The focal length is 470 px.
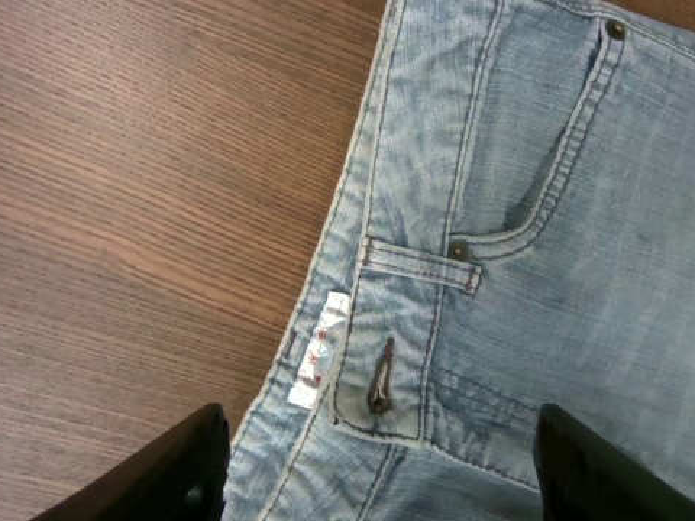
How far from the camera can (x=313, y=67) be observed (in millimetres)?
194

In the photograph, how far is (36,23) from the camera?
0.608 feet

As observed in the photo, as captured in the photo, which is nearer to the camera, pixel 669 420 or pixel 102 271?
pixel 102 271

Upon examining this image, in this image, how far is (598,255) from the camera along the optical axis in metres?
0.21

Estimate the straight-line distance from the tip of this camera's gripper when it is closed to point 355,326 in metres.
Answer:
0.10

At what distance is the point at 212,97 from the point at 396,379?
137mm

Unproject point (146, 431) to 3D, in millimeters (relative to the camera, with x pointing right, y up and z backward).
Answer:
(-85, -73, -207)

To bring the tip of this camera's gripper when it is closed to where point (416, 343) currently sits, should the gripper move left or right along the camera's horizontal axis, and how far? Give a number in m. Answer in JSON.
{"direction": "right", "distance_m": 0.023}

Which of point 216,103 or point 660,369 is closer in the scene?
point 216,103

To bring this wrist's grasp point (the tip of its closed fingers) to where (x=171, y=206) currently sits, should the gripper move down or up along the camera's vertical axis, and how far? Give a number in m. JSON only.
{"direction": "up", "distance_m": 0.056}

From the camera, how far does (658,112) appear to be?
207 millimetres

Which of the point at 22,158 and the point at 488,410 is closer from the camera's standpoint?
the point at 22,158

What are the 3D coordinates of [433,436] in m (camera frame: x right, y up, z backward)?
(0.037, -0.074, -0.196)

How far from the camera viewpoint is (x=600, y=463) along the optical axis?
66 mm

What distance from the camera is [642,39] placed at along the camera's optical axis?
0.658 ft

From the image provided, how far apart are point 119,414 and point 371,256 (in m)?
0.13

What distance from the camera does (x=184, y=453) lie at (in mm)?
77

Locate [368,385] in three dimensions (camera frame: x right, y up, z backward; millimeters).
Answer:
(9, -52, -194)

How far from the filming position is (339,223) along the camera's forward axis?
0.662ft

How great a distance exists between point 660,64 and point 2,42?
0.896 ft

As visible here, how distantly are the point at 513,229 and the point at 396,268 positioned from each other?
0.187 feet

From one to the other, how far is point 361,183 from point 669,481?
8.62 inches

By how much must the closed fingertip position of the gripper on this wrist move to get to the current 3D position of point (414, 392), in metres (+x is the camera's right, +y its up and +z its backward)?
(0.022, -0.022, -0.103)

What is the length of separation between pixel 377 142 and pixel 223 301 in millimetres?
92

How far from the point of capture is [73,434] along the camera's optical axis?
0.20m
